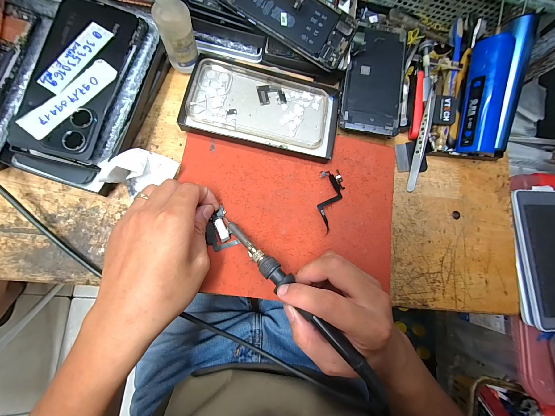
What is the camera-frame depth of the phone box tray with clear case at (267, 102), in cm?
28.8
